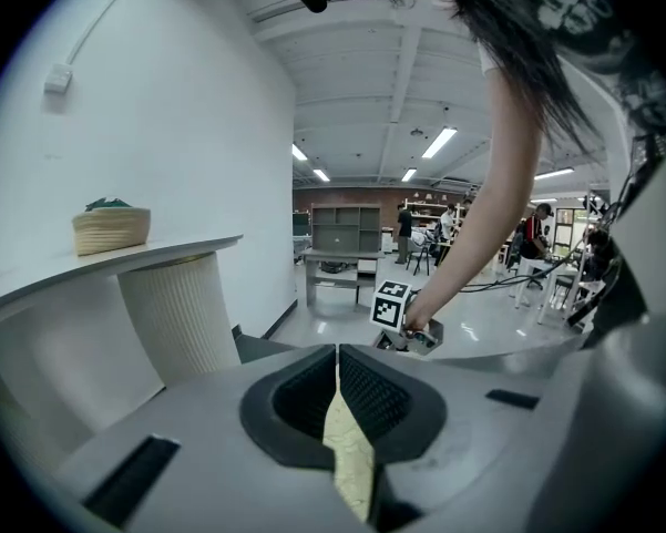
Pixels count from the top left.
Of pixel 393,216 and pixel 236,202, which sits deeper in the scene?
Pixel 393,216
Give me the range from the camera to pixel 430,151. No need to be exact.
8 feet
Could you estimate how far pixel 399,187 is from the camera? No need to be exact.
15 feet
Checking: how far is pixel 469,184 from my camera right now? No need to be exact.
14 feet
